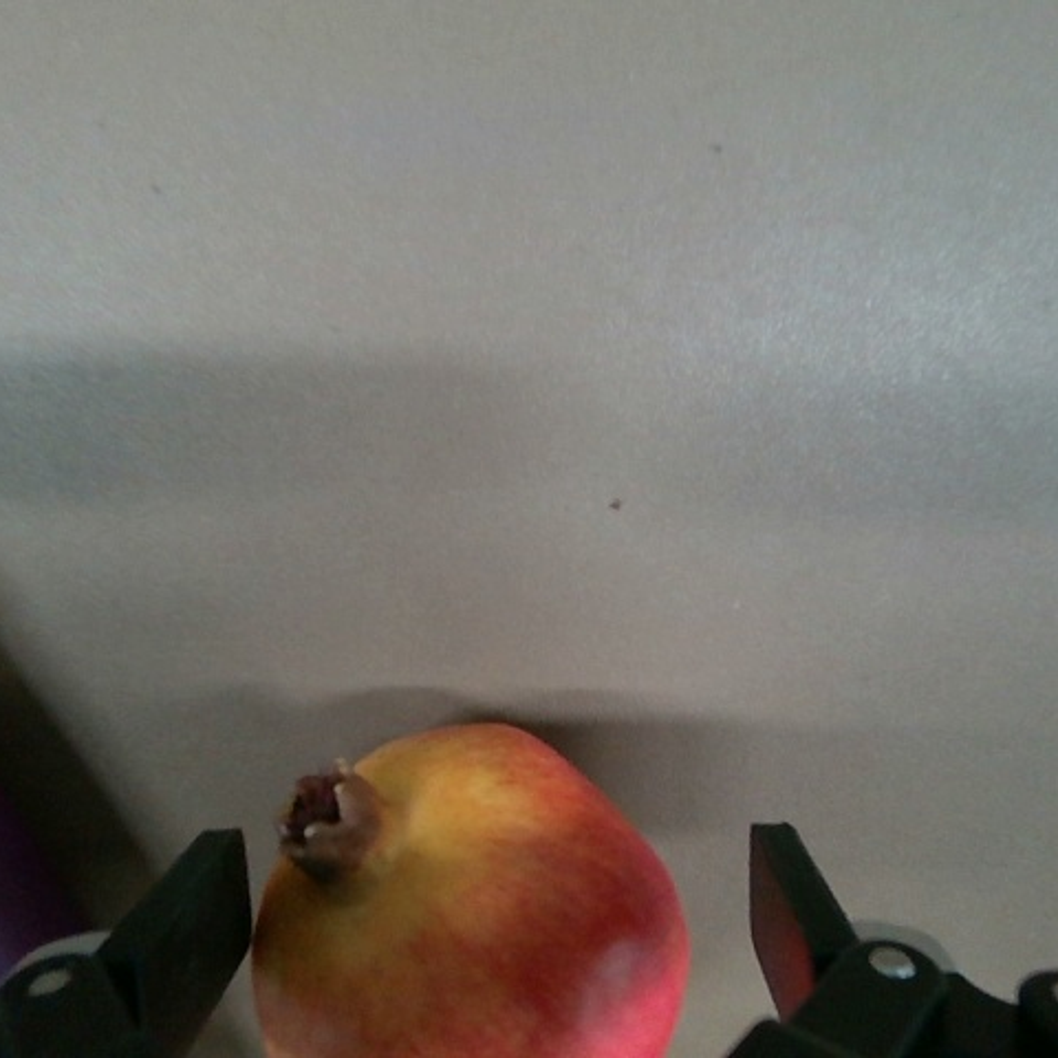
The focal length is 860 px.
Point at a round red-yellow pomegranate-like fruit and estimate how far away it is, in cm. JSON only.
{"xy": [466, 904], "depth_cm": 13.0}
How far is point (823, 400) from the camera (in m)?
0.180
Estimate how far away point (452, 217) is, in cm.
17.0
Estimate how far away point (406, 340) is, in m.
0.174
